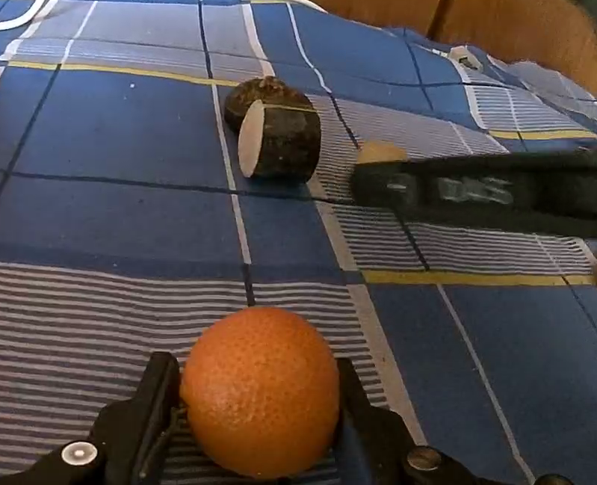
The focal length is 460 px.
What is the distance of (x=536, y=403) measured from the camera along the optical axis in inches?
5.86

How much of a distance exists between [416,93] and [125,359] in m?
0.308

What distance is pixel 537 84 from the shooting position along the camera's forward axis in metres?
0.533

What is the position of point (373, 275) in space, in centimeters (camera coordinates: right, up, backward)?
(2.9, -1.3, -17.8)

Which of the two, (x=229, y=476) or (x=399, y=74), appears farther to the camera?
(x=399, y=74)

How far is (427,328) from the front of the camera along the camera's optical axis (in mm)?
163

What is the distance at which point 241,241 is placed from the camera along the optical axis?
17.1 cm

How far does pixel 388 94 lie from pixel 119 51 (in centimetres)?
19.5

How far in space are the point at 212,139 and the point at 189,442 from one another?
15.2cm

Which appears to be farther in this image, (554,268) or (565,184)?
(554,268)

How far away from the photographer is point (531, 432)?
138 millimetres

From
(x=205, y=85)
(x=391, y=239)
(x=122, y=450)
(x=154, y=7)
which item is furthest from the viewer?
(x=154, y=7)

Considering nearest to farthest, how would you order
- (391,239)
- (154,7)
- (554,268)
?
(391,239), (554,268), (154,7)

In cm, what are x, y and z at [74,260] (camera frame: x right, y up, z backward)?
(-7.4, -0.6, -14.0)

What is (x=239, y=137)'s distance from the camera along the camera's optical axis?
0.208 metres

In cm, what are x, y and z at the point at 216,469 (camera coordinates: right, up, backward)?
(-1.9, -5.7, -10.4)

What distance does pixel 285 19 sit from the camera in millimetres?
365

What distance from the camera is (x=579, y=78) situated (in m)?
0.615

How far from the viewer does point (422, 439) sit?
0.127 m

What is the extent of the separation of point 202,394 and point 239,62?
0.853ft

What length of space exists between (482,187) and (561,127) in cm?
31.9

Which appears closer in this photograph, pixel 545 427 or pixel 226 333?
pixel 226 333

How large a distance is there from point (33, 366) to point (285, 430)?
72mm
